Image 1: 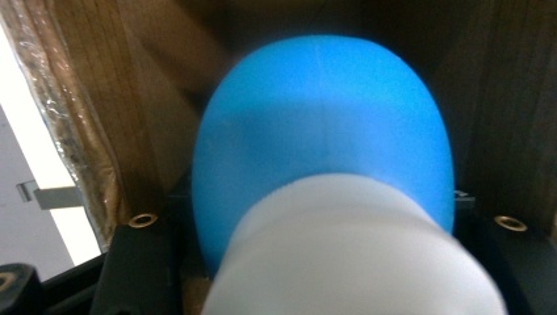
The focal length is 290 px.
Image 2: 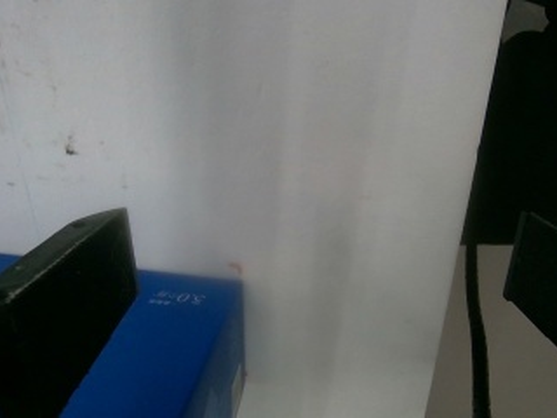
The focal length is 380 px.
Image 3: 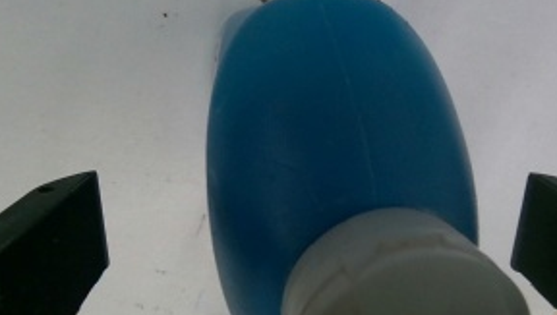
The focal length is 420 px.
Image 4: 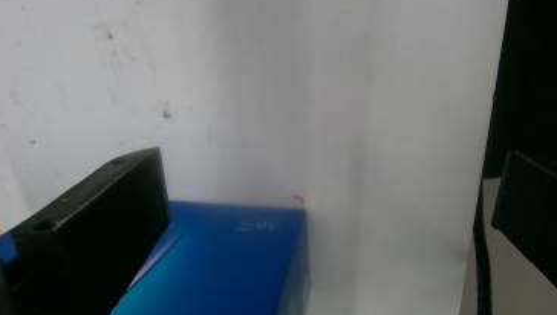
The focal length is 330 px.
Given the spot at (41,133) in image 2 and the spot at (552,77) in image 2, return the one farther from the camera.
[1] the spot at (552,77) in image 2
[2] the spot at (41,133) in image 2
[1]
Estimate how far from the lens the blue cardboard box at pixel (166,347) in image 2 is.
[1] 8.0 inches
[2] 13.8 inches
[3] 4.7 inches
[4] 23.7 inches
[1]
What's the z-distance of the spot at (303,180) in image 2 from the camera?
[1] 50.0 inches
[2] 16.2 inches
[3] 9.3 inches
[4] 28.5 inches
[3]
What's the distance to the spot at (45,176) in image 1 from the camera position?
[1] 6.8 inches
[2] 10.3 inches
[2]
